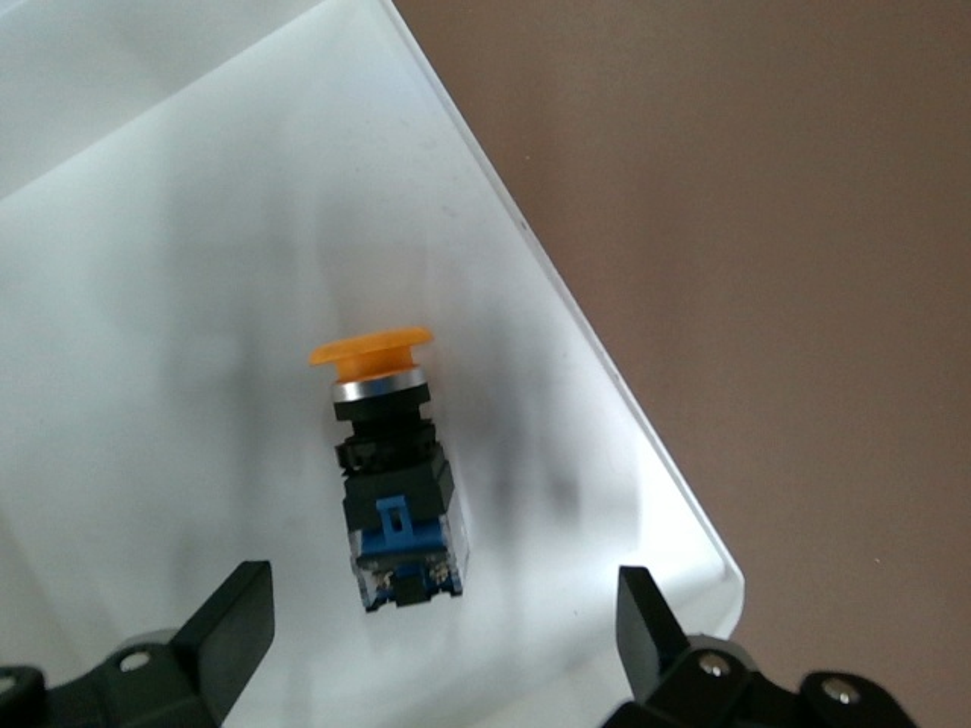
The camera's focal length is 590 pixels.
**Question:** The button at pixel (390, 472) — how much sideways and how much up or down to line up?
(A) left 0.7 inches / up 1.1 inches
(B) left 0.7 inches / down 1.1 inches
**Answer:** A

